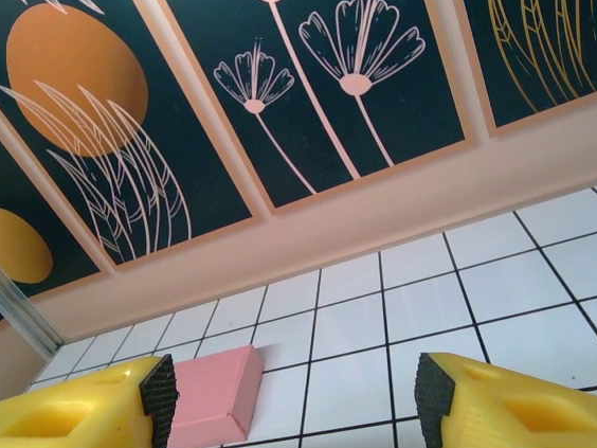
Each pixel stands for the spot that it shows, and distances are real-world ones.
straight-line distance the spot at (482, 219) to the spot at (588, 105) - 199 millimetres
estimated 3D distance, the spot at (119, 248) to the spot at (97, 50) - 353 millimetres
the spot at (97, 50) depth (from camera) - 601 millimetres
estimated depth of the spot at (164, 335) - 728 millimetres
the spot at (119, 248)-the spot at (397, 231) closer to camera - the spot at (397, 231)
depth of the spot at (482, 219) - 618 millimetres
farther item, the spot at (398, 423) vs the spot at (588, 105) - the spot at (588, 105)
